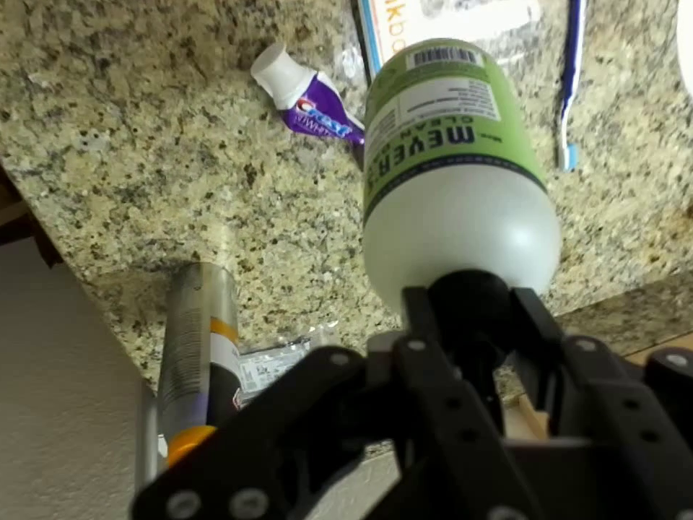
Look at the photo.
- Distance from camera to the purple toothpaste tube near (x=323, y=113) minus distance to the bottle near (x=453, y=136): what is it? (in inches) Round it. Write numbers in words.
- eight inches
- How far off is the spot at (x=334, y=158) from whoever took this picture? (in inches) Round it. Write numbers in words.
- sixteen inches
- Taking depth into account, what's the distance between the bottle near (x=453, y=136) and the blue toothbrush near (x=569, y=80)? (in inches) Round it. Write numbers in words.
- twelve inches
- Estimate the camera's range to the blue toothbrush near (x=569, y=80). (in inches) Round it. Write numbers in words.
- sixteen inches
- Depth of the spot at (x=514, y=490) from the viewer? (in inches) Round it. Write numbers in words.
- three inches
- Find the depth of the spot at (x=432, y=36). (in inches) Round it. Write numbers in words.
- fifteen inches
